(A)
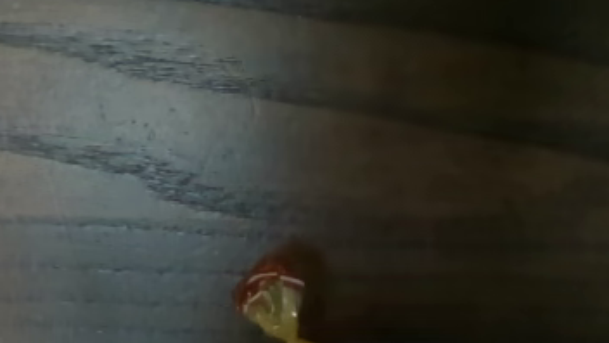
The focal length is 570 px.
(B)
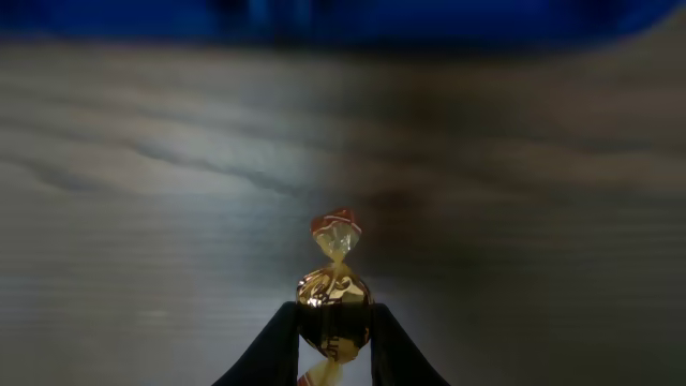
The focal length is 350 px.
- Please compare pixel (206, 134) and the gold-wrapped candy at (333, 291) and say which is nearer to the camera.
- The gold-wrapped candy at (333, 291)
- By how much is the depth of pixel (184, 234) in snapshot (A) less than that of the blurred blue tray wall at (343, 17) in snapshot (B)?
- 0.030m
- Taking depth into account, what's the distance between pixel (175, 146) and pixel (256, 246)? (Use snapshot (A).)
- 0.022m
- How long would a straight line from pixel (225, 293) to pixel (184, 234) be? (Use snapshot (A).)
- 0.013m
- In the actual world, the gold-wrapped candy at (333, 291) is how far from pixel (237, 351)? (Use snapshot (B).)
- 0.089m
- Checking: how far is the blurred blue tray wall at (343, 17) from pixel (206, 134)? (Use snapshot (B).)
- 0.071m
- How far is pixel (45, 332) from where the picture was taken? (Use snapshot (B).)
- 0.155m
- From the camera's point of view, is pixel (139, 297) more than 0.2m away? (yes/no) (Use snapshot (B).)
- No
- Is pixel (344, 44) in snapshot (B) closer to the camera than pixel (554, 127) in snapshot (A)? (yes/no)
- No
